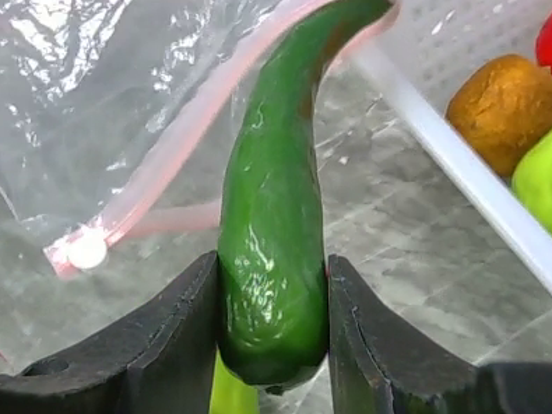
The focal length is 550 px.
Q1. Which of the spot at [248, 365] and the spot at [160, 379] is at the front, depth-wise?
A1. The spot at [160, 379].

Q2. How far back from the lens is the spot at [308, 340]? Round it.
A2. 12 centimeters.

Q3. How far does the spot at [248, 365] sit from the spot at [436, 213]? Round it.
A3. 22 centimeters.

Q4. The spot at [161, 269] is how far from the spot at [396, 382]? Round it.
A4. 28 centimeters.

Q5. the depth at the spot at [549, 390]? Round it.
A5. 3 centimeters.

